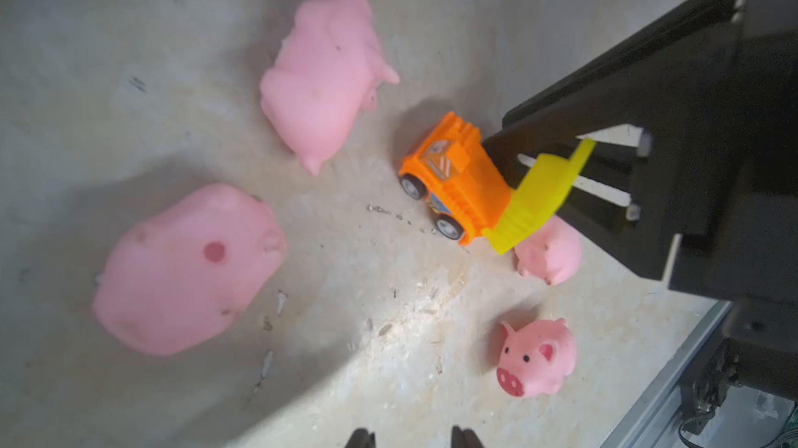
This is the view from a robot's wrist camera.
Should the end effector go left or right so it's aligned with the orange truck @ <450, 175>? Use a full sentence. With respect to the fingers, the orange truck @ <450, 175> is located on the right.
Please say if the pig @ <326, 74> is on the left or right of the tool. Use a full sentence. With respect to the fingers, the pig @ <326, 74> is located on the left.
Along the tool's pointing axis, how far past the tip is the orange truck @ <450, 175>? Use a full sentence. Measured along the approach axis, the fingertips are short of the orange truck @ <450, 175> by 0.045 m.
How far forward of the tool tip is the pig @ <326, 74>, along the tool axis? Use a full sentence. The fingertips would draw level with the pig @ <326, 74> after a forward move of 0.028 m.
